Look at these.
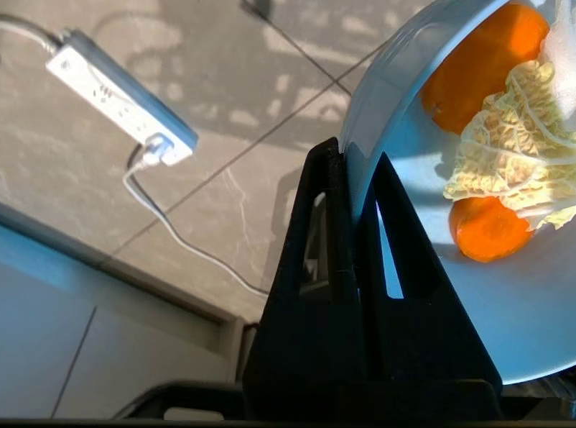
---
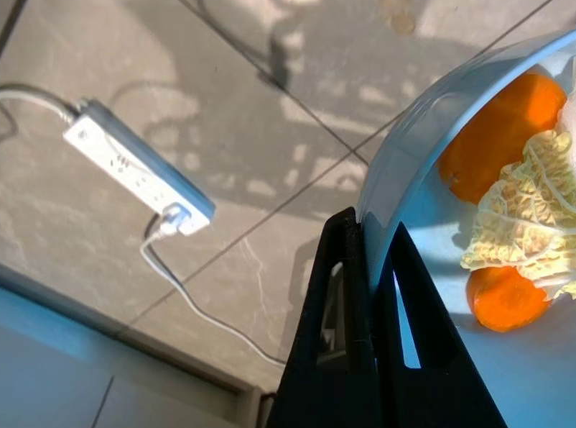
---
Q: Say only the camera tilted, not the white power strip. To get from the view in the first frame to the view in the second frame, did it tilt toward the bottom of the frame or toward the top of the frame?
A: toward the top of the frame
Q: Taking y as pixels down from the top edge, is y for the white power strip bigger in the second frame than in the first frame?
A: yes
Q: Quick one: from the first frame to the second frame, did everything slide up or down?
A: down
